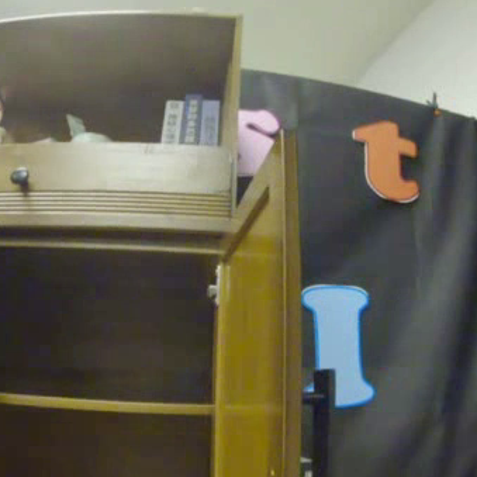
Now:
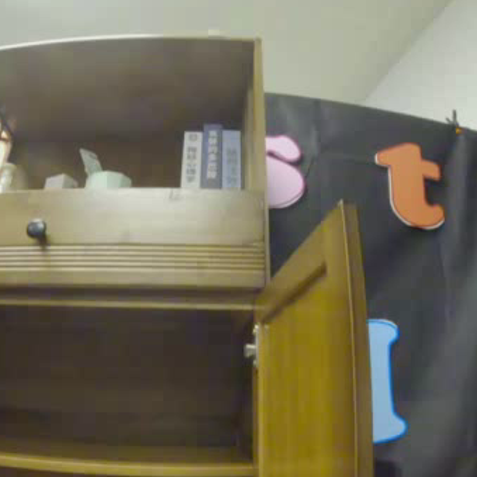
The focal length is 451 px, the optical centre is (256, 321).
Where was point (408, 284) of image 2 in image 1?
[380, 255]
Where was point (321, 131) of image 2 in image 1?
[301, 107]
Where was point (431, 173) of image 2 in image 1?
[407, 150]
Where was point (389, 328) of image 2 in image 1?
[359, 295]
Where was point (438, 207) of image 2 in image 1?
[413, 183]
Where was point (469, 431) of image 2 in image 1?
[437, 400]
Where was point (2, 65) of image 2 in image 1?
out of view
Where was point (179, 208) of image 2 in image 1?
[153, 161]
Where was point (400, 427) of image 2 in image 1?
[368, 392]
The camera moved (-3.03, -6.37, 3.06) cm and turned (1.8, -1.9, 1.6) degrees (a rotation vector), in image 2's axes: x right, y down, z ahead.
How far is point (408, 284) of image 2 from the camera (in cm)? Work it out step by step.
Same point in image 1: (380, 255)
Lens distortion: too large to triangulate
Depth by eye ~ 104.3 cm
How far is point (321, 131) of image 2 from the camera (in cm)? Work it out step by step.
Same point in image 1: (301, 107)
Lens distortion: too large to triangulate
Depth by eye ~ 110.4 cm
